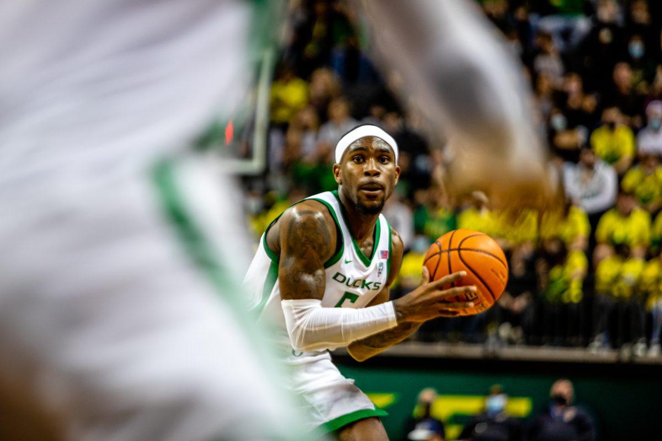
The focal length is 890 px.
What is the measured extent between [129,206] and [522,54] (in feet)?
51.6

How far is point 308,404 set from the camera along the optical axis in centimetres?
506

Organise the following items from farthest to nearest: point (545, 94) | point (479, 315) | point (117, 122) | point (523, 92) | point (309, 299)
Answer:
point (545, 94), point (479, 315), point (309, 299), point (523, 92), point (117, 122)

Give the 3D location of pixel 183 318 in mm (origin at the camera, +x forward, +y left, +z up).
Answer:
(1070, 177, -117)

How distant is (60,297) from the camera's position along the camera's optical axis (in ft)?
3.44

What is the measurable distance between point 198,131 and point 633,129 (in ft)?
45.7

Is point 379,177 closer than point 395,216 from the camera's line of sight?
Yes

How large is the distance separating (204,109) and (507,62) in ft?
2.12

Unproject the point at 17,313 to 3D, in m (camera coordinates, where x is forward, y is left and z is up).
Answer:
(1.04, 0.37, -0.11)

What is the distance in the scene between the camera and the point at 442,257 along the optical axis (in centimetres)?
454

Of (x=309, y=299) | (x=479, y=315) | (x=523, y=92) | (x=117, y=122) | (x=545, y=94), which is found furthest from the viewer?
(x=545, y=94)

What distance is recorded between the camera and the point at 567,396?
36.9 feet

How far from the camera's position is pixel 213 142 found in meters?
1.23

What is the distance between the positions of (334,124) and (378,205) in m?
9.34

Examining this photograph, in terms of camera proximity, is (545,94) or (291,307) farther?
(545,94)

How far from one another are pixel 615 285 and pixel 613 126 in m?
2.89

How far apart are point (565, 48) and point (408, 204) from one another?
5415mm

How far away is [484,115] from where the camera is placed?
5.15 feet

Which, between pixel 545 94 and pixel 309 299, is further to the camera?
pixel 545 94

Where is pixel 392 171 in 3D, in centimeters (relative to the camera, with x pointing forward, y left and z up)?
(492, -34, 27)

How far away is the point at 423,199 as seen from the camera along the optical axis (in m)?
13.1

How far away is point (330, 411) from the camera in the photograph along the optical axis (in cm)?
498

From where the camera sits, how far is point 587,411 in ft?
38.6
